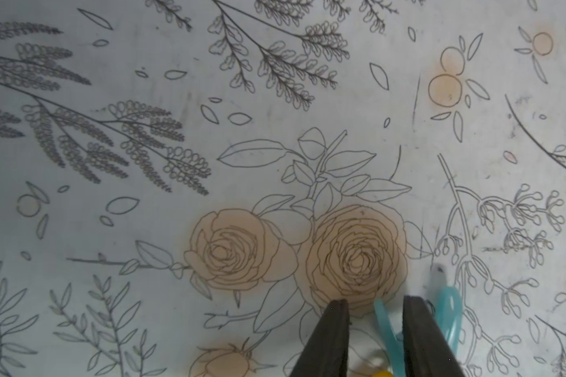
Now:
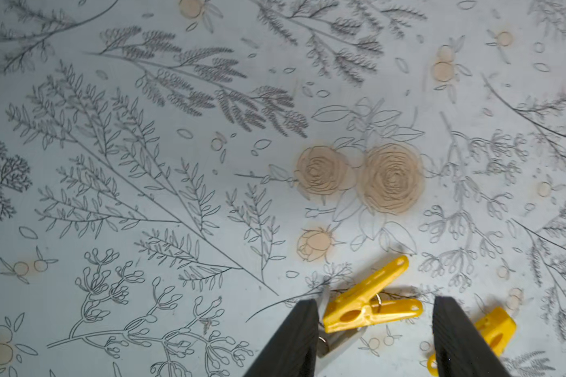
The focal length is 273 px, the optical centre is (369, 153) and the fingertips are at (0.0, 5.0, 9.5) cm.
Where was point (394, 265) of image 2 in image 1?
out of view
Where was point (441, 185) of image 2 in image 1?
[435, 269]
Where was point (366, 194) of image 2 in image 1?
[312, 287]
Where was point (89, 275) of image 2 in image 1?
out of view
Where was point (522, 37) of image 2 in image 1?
out of view
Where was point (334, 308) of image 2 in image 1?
out of view
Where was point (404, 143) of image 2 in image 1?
[379, 204]
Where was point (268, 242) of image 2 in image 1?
[134, 373]
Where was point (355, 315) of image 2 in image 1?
out of view
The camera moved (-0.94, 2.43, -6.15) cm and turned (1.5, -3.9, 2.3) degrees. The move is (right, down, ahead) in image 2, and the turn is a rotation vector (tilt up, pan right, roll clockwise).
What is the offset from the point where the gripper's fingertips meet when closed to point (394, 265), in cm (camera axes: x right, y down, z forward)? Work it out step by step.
Match in image 1: out of view, so can't triangulate
Depth ≈ 15.2 cm
Right of the camera ≈ 1.4 cm
Down from the camera ≈ 5.9 cm
From the fingertips = (right, down, depth) - fingertips = (1.4, 5.9, 15.2) - (0.0, 5.0, 9.5) = (1.4, 0.9, 5.7) cm
Is that point where the fingertips would close? no
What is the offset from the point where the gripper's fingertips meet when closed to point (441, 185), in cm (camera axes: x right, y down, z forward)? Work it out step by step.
Match in image 1: (435, 269)
Lens distortion: small
Corrected for the turn = (435, 269) rotated by (-1.5, 3.9, -2.3) degrees = (461, 277)
Shift in y = 277 - 185 = 92 px
Pixels from centre = 277 - 153 = 124 px
Depth = (focal length * move down - pixels from centre * move ahead) / shift = (273 * 2.43 - 124 * (-6.15)) / 92 = (663.39 - (-762.6)) / 92 = 1425.99 / 92 = 15.5 cm
Right of the camera = (x - centre x) * depth / focal length = (441 - 369) * 15.5 / 273 = 4.1 cm
Down from the camera = (y - centre y) * depth / focal length = (185 - 153) * 15.5 / 273 = 1.8 cm
From the fingertips = (right, down, depth) - fingertips = (4.1, 1.8, 15.5) - (0.0, 5.0, 9.5) = (4.1, -3.2, 6.0) cm
Is that point where the fingertips would close? no
